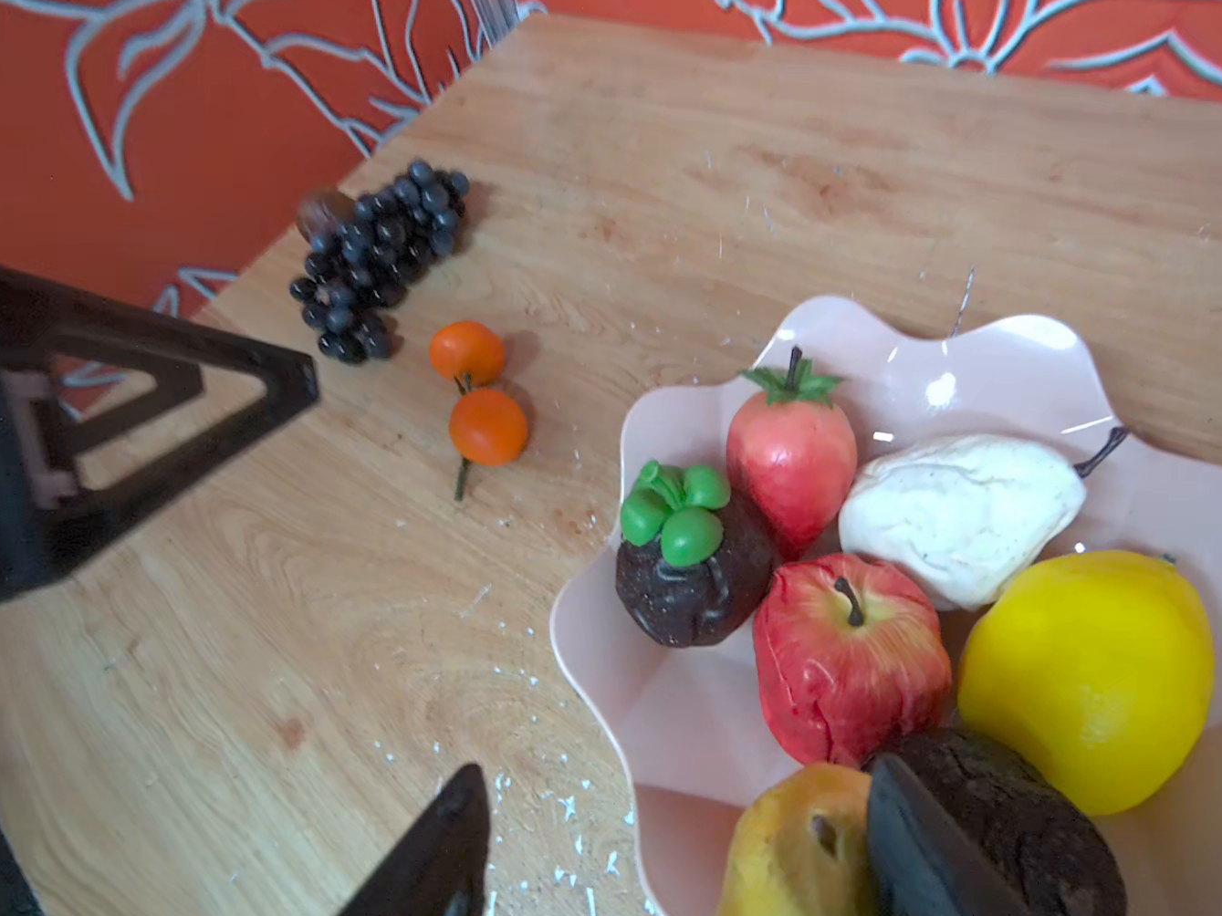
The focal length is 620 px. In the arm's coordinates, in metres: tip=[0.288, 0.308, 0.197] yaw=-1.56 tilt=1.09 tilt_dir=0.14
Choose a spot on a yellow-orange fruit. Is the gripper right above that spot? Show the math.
Yellow-orange fruit: pixel (792, 888)
Where the gripper would land: (786, 849)
Gap right in the picture ≈ 0.017 m
Gap up in the picture ≈ -0.012 m
Picture right, in the arm's axes = (cos(yaw), sin(yaw)) = (cos(-1.56), sin(-1.56)) = (0.011, -1.000)
Picture up, in the arm's axes = (-sin(yaw), cos(yaw)) = (1.000, 0.011)
Move = gap right · picture right + gap up · picture up = 0.017 · (0.011, -1.000) + (-0.012) · (1.000, 0.011) = (-0.012, -0.017) m
New position = tip + move = (0.288, 0.308) + (-0.012, -0.017) = (0.276, 0.291) m
Distance to move = √((-0.012)² + (-0.017)²) = 0.021 m
Lined up (within 0.02 m)? 0.021 ≥ 0.02, so no
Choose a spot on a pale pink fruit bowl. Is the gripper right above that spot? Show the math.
Pale pink fruit bowl: pixel (1008, 338)
Where the gripper would land: (786, 849)
Gap right in the picture ≈ 0.121 m
Gap up in the picture ≈ 0.170 m
Picture right, in the arm's axes = (cos(yaw), sin(yaw)) = (cos(-1.56), sin(-1.56)) = (0.011, -1.000)
Picture up, in the arm's axes = (-sin(yaw), cos(yaw)) = (1.000, 0.011)
Move = gap right · picture right + gap up · picture up = 0.121 · (0.011, -1.000) + 0.170 · (1.000, 0.011) = (0.171, -0.119) m
New position = tip + move = (0.288, 0.308) + (0.171, -0.119) = (0.459, 0.189) m
Distance to move = √(0.171² + (-0.119)²) = 0.208 m
Lined up (within 0.02 m)? 0.208 ≥ 0.02, so no
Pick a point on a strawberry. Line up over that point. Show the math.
Strawberry: pixel (792, 461)
Where the gripper would land: (786, 849)
Gap right in the picture ≈ 0.023 m
Gap up in the picture ≈ 0.118 m
Picture right, in the arm's axes = (cos(yaw), sin(yaw)) = (cos(-1.56), sin(-1.56)) = (0.011, -1.000)
Picture up, in the arm's axes = (-sin(yaw), cos(yaw)) = (1.000, 0.011)
Move = gap right · picture right + gap up · picture up = 0.023 · (0.011, -1.000) + 0.118 · (1.000, 0.011) = (0.118, -0.022) m
New position = tip + move = (0.288, 0.308) + (0.118, -0.022) = (0.406, 0.286) m
Distance to move = √(0.118² + (-0.022)²) = 0.120 m
Lined up before the move (within 0.02 m)? 0.120 ≥ 0.02, so no
